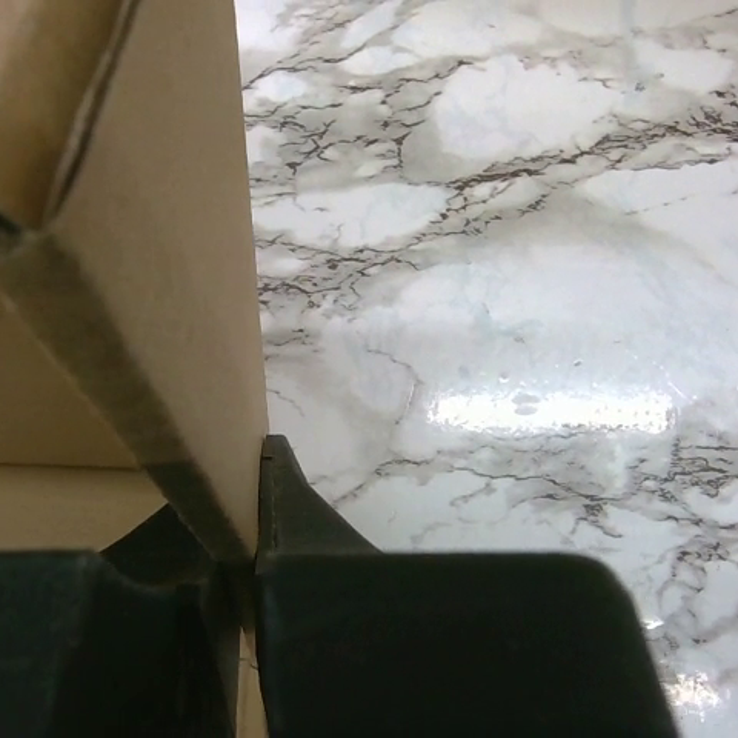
For this image, determine the depth of the cardboard at 49,142.
4.3cm
Do I correct left or right to get aligned with the cardboard at 49,142?
Left
